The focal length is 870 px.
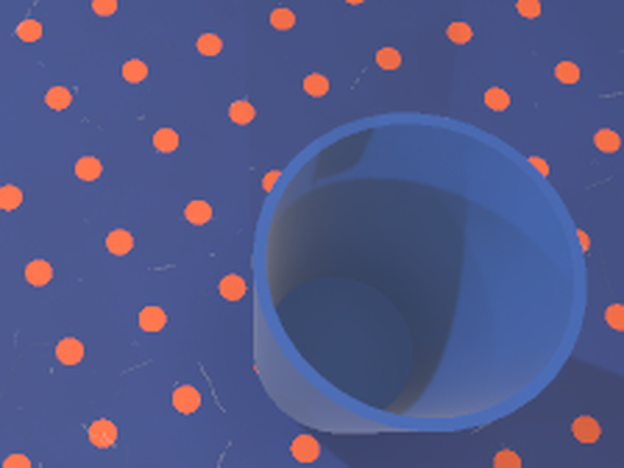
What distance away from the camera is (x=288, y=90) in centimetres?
32.4

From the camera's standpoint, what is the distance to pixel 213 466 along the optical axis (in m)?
0.271

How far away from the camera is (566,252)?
8.69 inches

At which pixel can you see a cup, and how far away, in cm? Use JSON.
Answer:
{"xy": [413, 279], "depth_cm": 28.2}

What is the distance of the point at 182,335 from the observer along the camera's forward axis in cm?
28.4

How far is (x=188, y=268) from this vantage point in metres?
0.293
